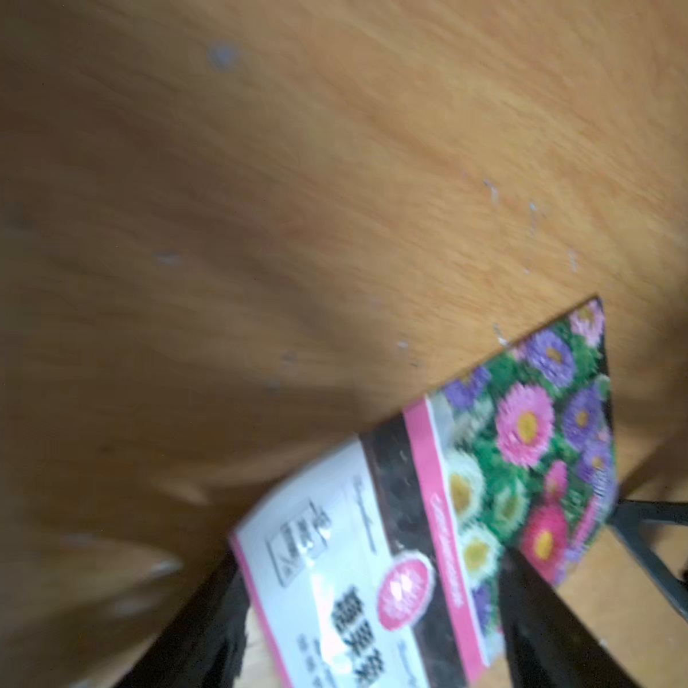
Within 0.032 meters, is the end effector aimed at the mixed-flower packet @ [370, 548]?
Yes.
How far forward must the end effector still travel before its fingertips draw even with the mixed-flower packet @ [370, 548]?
About 1.8 centimeters.
